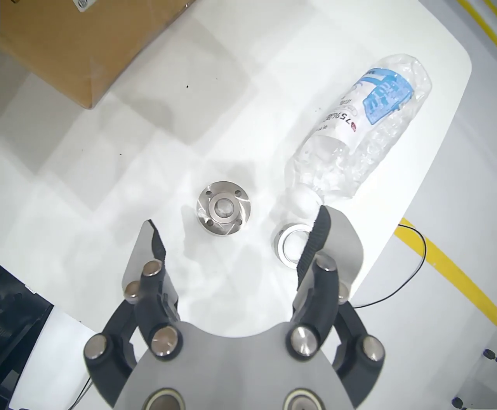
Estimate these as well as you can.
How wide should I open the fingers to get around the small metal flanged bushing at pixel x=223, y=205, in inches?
2.2

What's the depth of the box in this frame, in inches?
5.2

